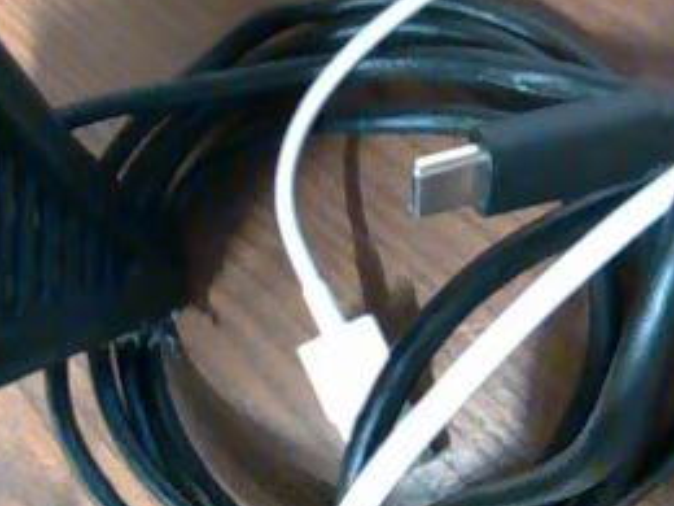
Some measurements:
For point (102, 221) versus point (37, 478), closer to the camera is point (102, 221).
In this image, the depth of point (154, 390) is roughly 6 inches.
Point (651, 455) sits 5 inches from the camera.
